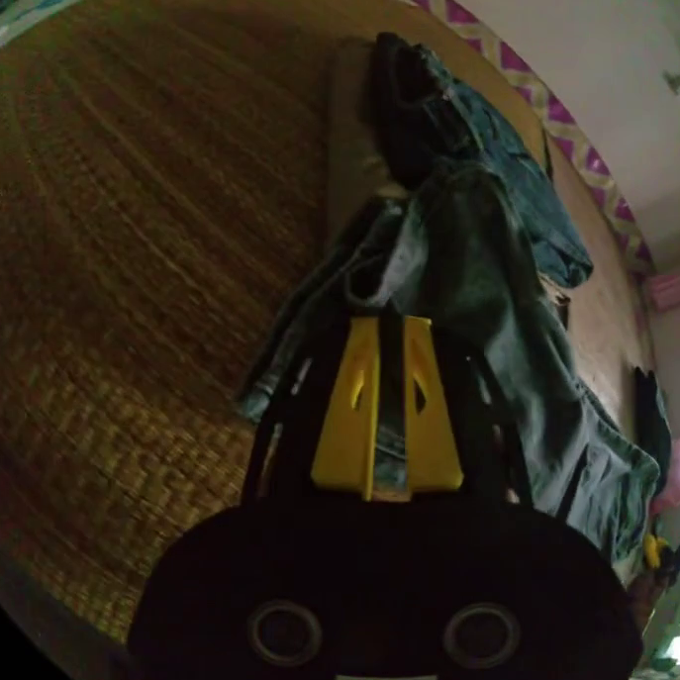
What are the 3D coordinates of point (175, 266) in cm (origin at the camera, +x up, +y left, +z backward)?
(4.8, 11.6, -17.7)

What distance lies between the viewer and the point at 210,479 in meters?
0.16

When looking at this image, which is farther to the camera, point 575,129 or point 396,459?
point 575,129

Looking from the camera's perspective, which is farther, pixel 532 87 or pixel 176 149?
pixel 532 87

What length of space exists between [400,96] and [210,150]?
0.18 m

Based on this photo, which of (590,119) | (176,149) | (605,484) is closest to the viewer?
(176,149)

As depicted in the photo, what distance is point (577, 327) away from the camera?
463 millimetres

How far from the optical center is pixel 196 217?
0.19 meters

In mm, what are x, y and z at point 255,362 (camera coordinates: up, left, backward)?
(-15, 56, -186)

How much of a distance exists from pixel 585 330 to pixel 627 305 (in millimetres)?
922

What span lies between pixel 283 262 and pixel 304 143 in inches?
5.68

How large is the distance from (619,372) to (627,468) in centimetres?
31.0

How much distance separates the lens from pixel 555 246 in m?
0.32

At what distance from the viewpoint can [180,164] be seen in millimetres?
189

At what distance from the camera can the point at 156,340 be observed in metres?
0.16

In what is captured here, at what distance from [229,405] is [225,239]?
11.8 cm

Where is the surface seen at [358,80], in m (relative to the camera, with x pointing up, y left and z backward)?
(0.291, -0.006, -0.234)

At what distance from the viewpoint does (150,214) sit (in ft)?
0.57

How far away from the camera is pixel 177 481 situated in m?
0.15

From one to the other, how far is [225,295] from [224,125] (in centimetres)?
17.6

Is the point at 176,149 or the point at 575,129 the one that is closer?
the point at 176,149

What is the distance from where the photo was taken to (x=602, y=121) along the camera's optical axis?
84.9 cm

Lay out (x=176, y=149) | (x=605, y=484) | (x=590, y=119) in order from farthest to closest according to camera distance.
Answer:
(x=590, y=119) > (x=605, y=484) > (x=176, y=149)
